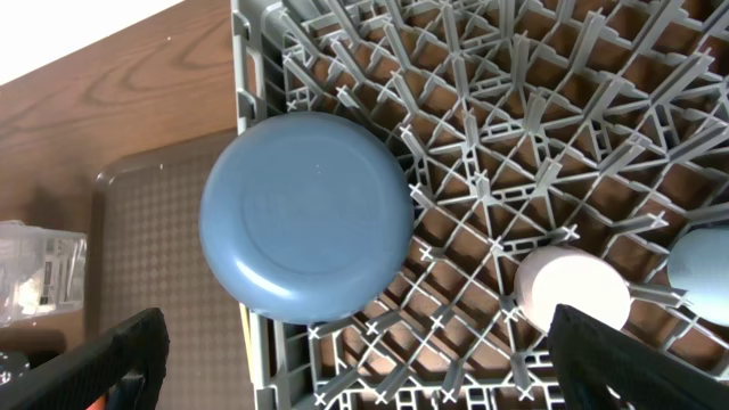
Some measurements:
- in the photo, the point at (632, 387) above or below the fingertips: Below.
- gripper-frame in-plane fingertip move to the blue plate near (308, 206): 45 millimeters left; 59 millimeters down.
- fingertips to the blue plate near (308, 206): 218 millimeters.
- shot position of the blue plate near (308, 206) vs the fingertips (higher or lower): Higher.
